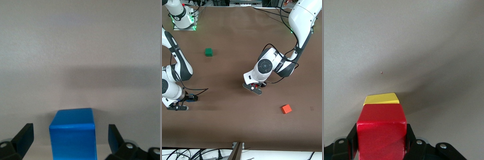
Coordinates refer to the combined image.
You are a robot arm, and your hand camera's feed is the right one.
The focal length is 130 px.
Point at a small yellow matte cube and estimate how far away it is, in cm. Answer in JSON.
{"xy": [381, 98], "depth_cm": 20.1}
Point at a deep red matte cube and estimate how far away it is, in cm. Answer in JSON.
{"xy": [381, 133], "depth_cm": 13.4}
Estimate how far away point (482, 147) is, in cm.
26.1
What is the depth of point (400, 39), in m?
0.216
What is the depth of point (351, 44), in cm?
21.0
